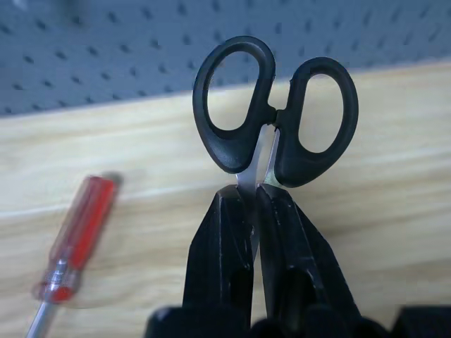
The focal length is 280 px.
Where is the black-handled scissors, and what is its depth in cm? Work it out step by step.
Pixel: (230, 148)
Edges: (193, 92), (352, 135)
Apparent size = sqrt((352 - 193)**2 + (135 - 92)**2) = 165 px
Physical size ~ 5.7 cm
Distance = focal length * physical size / apparent size = 280 * 5.7 / 165 = 9.7 cm
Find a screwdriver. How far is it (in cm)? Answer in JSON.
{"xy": [66, 283], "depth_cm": 17.0}
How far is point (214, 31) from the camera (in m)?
0.21
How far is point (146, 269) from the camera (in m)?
0.18
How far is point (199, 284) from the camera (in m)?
0.06
